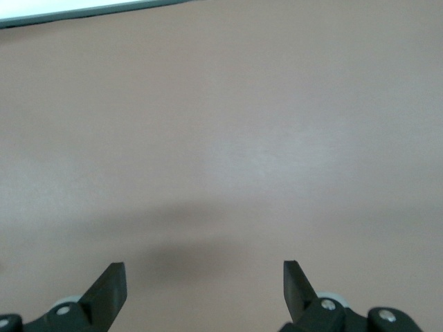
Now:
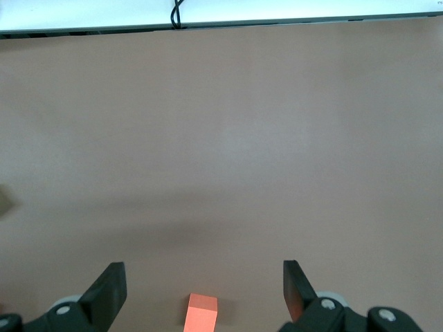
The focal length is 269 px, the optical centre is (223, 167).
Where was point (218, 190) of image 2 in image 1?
[292, 230]
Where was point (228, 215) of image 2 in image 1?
[310, 268]
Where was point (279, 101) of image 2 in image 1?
[373, 88]
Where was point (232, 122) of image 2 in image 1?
[304, 124]
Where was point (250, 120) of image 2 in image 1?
[331, 119]
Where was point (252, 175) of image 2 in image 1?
[343, 203]
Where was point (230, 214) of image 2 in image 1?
[313, 267]
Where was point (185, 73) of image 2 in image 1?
[229, 59]
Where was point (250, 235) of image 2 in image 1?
[348, 298]
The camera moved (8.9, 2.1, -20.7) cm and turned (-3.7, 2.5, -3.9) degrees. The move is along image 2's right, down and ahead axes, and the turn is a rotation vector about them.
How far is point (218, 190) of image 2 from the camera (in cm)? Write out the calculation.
Same point in image 1: (292, 230)
Lens distortion: small
With the camera's turn undone = (292, 230) rotated by (3.7, -2.5, 3.9) degrees = (275, 215)
Shift in x = 275 - 218 = 57 px
Pixels from centre = 275 - 223 = 52 px
Depth = (focal length * move right - pixels from centre * move ahead) / shift = (269 * 8.9 - 52 * (-20.7)) / 57 = (2394.1 - (-1076.4)) / 57 = 3470.5 / 57 = 60.9 cm
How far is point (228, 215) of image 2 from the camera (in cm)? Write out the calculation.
Same point in image 1: (310, 268)
Lens distortion: small
With the camera's turn undone = (310, 268) rotated by (3.7, -2.5, 3.9) degrees = (289, 253)
Shift in x = 289 - 228 = 61 px
Pixels from centre = 289 - 223 = 66 px
Depth = (focal length * move right - pixels from centre * move ahead) / shift = (269 * 8.9 - 66 * (-20.7)) / 61 = (2394.1 - (-1366.2)) / 61 = 3760.3 / 61 = 61.6 cm
